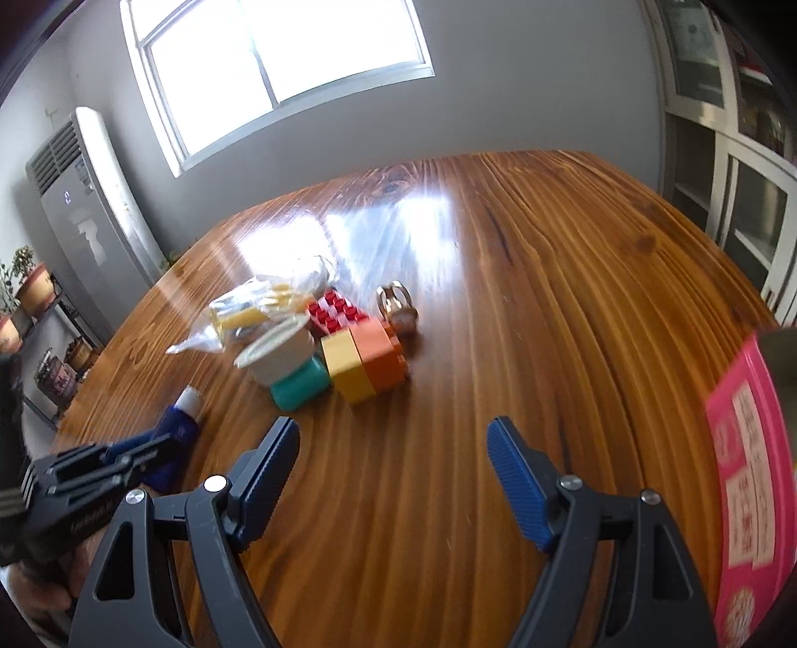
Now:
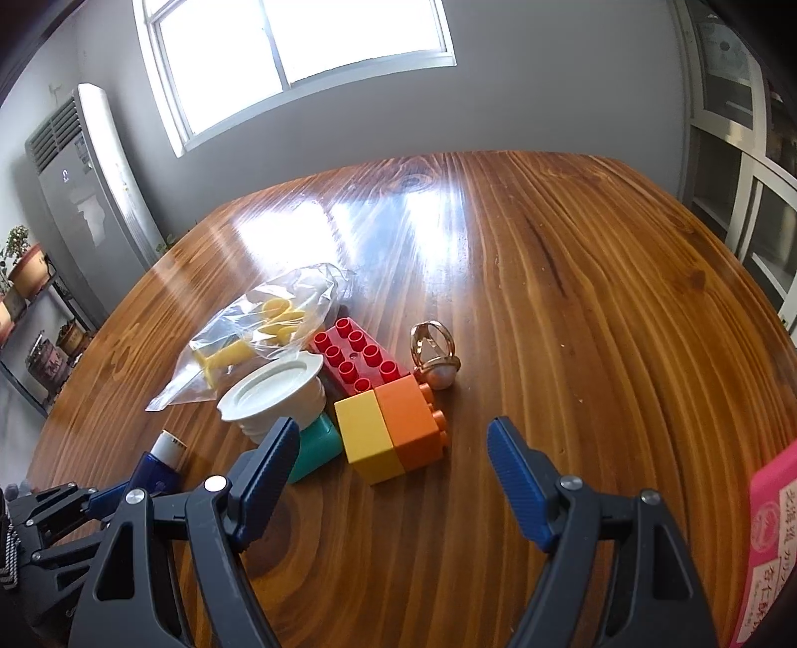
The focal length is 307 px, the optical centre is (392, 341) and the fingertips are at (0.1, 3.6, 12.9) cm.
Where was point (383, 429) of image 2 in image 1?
[355, 352]
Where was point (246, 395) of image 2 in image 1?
[255, 350]
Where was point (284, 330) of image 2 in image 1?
[284, 297]
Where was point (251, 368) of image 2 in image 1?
[256, 331]
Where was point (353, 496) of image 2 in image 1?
[337, 418]
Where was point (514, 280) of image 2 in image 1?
[470, 256]
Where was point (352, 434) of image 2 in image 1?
[333, 359]
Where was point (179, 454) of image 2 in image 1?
[198, 407]
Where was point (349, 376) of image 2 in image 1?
[333, 327]
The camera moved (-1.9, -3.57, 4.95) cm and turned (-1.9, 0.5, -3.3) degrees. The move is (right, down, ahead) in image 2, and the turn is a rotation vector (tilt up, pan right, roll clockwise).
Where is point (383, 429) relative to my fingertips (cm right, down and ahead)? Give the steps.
Match in image 1: (355, 352)
Lens distortion: small
With the camera's turn undone = (355, 352) rotated by (1.9, -0.5, 3.3) degrees = (352, 340)
Parallax in y = 340 - 429 = -89 px
Pixels from centre = 340 - 341 = -1 px
Depth = (focal length * move down - pixels from centre * move ahead) / parallax = (307 * (-3.57) - (-1) * 4.95) / (-89) = (-1095.99 - (-4.95)) / (-89) = -1091.04 / (-89) = 12.3 cm
Right of the camera = (x - centre x) * depth / focal length = (383 - 392) * 12.3 / 307 = -0.4 cm
Down from the camera = (y - centre y) * depth / focal length = (429 - 341) * 12.3 / 307 = 3.5 cm
From the fingertips = (right, down, depth) - fingertips = (-0.4, 3.5, 12.3) - (0.1, 3.6, 12.9) = (-0.5, -0.1, -0.6) cm
If I closed now, would that point be between the fingertips? yes
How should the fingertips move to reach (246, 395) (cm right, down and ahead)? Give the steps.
Match in image 1: (255, 350)
Lens distortion: too large to triangulate
Estimated depth: about 14.9 cm
Right of the camera: about -7.8 cm
Down from the camera: about 2.9 cm
From the fingertips = (right, down, depth) - fingertips = (-7.8, 2.9, 14.9) - (0.1, 3.6, 12.9) = (-7.9, -0.7, 2.0) cm
If I closed now, would that point be between the fingertips? no
